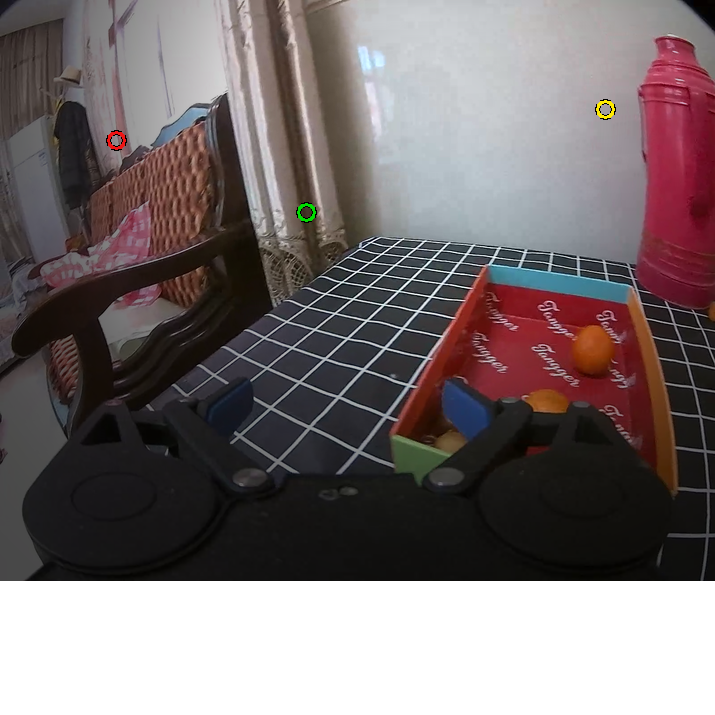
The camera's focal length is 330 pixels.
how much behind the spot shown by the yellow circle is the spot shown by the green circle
29.4 centimetres

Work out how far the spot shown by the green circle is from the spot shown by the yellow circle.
56.5 centimetres

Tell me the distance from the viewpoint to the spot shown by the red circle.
127.8 centimetres

